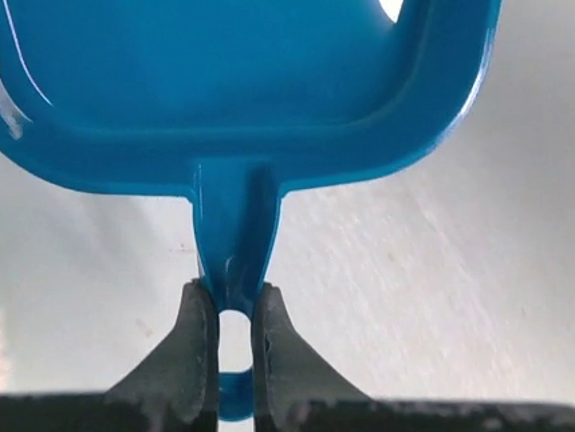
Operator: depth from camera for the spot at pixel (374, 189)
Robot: Approximately 231 mm
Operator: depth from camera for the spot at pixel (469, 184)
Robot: Approximately 241 mm
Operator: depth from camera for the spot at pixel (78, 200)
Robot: Approximately 200 mm
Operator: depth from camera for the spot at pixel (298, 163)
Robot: Approximately 138 mm
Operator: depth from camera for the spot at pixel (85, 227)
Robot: Approximately 203 mm
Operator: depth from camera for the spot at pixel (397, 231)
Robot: Approximately 238 mm
